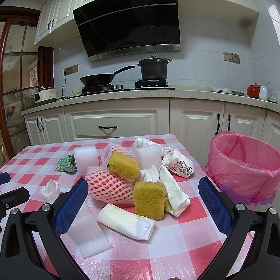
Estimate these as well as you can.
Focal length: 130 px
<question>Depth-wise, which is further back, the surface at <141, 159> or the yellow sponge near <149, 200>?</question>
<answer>the surface at <141, 159></answer>
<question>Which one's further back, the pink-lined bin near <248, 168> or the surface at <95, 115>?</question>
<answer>the surface at <95, 115></answer>
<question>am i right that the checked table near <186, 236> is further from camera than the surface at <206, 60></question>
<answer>no</answer>
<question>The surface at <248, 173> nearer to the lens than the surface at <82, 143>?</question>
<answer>yes</answer>
